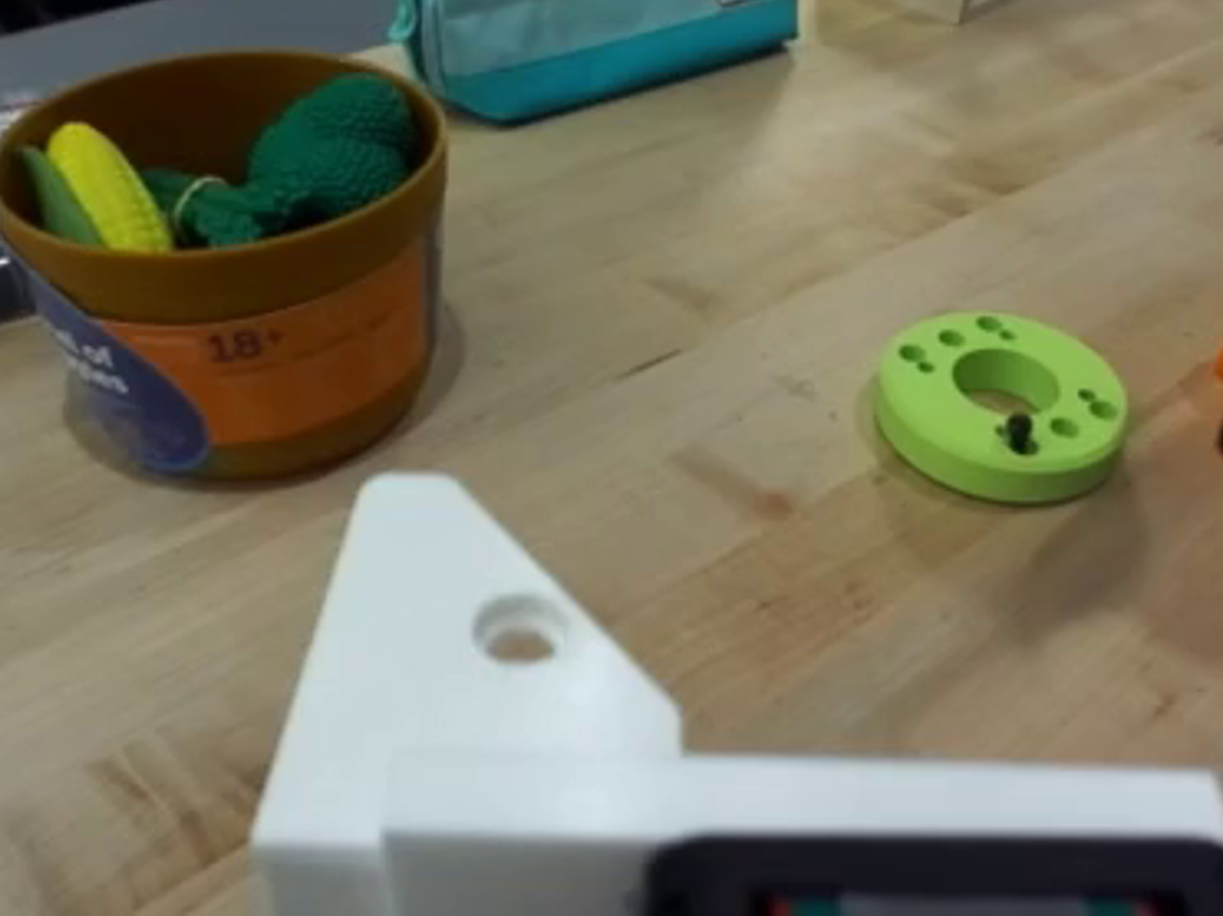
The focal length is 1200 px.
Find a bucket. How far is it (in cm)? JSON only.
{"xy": [245, 350], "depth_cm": 35.1}
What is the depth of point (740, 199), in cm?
55.4
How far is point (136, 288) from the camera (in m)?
0.330
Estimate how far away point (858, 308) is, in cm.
49.3
